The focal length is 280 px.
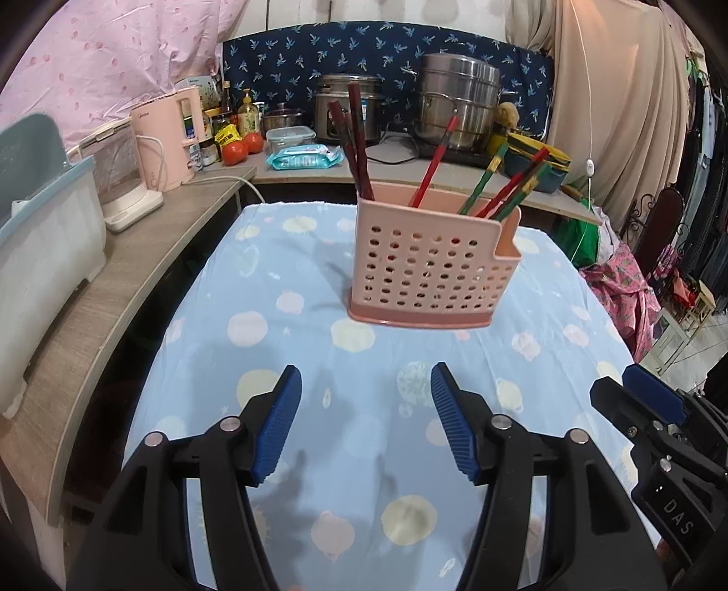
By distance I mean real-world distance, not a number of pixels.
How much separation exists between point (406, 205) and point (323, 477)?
0.908ft

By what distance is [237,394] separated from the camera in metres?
0.243

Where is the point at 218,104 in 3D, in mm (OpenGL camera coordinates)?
(-631, 820, -875)

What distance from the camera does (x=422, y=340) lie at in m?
0.311

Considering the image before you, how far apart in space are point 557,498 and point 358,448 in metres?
0.198

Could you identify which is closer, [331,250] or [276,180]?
[331,250]

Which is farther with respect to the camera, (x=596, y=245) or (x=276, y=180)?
(x=596, y=245)

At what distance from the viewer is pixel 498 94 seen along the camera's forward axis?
0.636 m

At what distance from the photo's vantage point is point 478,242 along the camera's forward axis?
0.822 feet

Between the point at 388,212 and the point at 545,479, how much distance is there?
0.995ft

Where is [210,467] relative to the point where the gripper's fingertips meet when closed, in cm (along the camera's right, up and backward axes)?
(-3.9, -0.9, 7.7)

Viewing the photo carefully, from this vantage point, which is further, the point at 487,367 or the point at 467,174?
the point at 467,174

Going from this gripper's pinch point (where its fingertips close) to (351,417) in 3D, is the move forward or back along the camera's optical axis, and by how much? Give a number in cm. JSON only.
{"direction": "forward", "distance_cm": 11.1}

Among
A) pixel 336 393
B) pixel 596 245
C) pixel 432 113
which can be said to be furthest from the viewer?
pixel 596 245

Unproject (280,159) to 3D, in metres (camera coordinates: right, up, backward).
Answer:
(-0.219, 0.352, -0.643)

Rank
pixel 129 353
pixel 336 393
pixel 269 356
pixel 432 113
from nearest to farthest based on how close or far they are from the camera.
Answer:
pixel 336 393 → pixel 269 356 → pixel 129 353 → pixel 432 113

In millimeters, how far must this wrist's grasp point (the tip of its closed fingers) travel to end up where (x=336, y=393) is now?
143

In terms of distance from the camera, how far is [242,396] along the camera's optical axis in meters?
0.243

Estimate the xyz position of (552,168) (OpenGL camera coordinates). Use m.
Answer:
(0.564, 0.380, -0.640)

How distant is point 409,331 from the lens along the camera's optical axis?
0.318 meters

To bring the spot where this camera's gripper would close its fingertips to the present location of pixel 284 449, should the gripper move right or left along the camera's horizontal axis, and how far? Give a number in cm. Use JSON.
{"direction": "left", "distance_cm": 7.0}

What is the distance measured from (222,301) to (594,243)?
1151mm

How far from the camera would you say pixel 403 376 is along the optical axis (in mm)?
275

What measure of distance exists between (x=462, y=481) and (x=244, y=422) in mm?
216

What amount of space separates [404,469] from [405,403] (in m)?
0.067

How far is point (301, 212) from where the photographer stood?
0.505 m

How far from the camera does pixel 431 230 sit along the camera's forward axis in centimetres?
24.2
